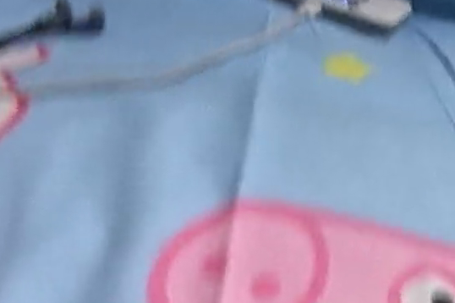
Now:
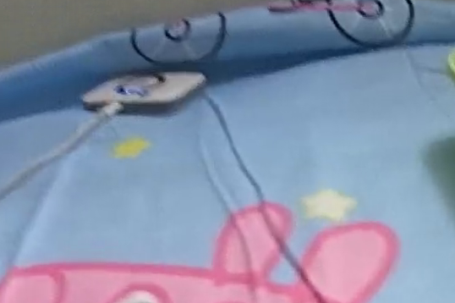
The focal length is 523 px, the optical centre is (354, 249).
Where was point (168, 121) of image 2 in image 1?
[382, 47]
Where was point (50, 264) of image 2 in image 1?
[294, 207]
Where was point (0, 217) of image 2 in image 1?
[183, 112]
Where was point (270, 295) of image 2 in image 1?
out of view
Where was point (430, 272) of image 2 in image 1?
out of view
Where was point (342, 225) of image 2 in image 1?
out of view
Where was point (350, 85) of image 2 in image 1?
out of view
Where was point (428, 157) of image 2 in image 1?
out of view
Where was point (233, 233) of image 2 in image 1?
out of view
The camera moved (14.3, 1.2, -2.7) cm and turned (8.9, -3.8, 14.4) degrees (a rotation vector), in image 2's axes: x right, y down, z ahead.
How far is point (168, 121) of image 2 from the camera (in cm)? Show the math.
Same point in image 1: (382, 47)
Lens distortion: too large to triangulate
Depth by eye ≈ 34.0 cm
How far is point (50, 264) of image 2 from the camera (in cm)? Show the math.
Same point in image 1: (294, 207)
Lens distortion: too large to triangulate
Depth by eye ≈ 23.2 cm
